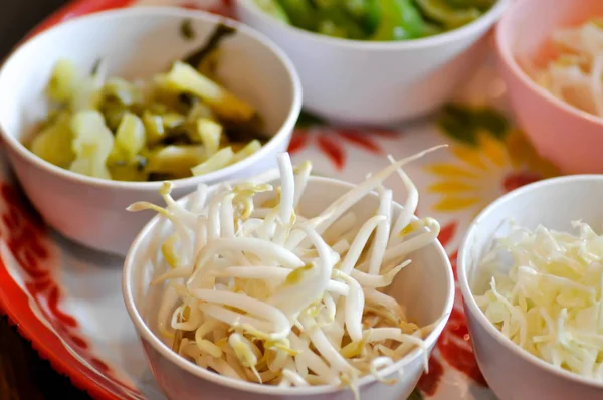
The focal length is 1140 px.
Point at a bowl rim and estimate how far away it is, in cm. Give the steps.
Pixel: (260, 387)
Opposite edges: (131, 318), (444, 324)
Span in the image = sqrt((444 - 131)**2 + (324 - 318)**2) = 313 px
Actual span ~ 9.9 cm
Distance from the camera = focal length * actual span / span in the image = 1140 * 9.9 / 313 = 36.1 cm
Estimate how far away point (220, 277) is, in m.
0.385
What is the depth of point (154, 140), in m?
0.465
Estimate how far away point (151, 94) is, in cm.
49.5
